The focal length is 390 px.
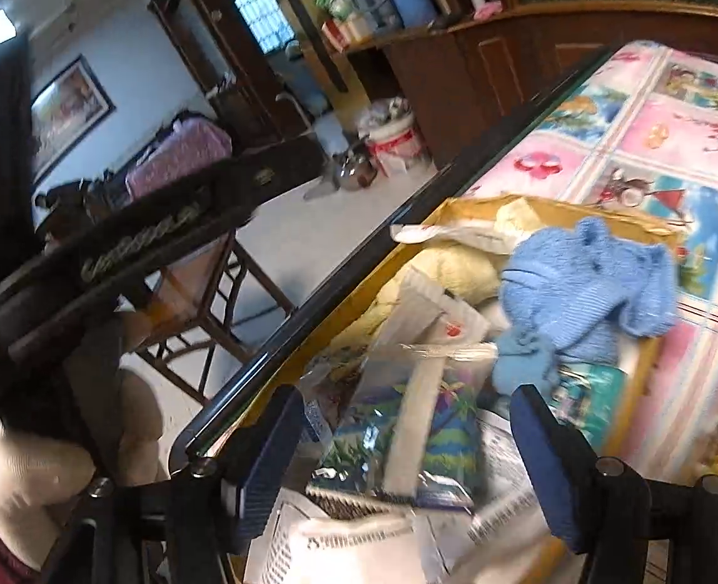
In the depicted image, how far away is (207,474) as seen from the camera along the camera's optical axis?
7.6cm

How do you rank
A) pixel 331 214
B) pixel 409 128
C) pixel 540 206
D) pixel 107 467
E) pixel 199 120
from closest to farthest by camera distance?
pixel 107 467
pixel 540 206
pixel 409 128
pixel 331 214
pixel 199 120

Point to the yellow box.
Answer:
(616, 420)

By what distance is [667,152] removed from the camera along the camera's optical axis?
25.4cm

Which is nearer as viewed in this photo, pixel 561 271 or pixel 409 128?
pixel 561 271

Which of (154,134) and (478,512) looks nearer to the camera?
(478,512)

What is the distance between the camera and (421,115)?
5.361 feet

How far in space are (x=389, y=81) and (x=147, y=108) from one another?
362.6cm

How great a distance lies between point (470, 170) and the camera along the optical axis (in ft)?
1.197

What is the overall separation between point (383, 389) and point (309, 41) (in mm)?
2284

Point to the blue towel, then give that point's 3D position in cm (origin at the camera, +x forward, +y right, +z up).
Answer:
(586, 292), at (16.2, 10.9, 0.0)

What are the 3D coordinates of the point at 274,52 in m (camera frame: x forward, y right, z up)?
(3.967, -1.117, 2.884)

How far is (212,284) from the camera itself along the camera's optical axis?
1132 millimetres

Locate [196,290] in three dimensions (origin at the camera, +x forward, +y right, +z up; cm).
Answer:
(113.9, -51.5, 0.5)

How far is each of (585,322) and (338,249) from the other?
5.452ft

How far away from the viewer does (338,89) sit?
2.055m

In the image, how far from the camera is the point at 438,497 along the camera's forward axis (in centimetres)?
12.7

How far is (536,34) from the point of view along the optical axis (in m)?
1.034

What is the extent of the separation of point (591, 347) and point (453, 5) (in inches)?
61.53
